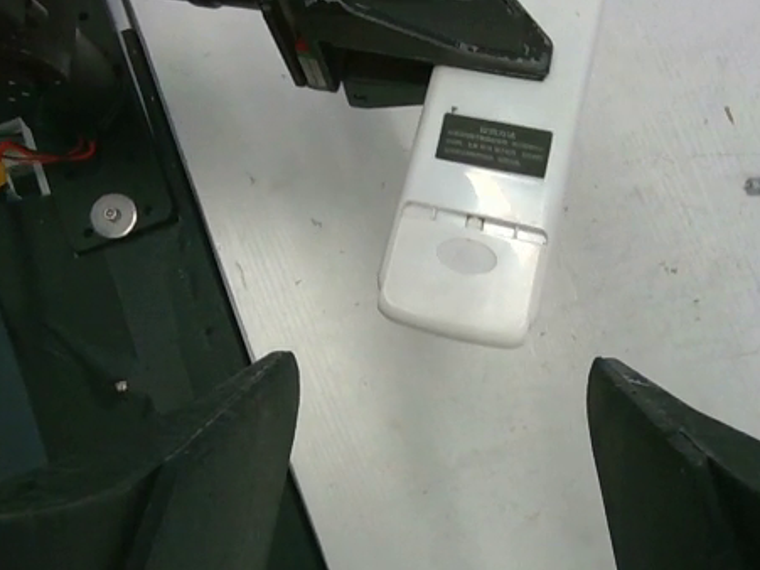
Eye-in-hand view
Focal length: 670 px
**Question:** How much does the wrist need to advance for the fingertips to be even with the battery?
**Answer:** 24.3cm.

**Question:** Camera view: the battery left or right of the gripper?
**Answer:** Right.

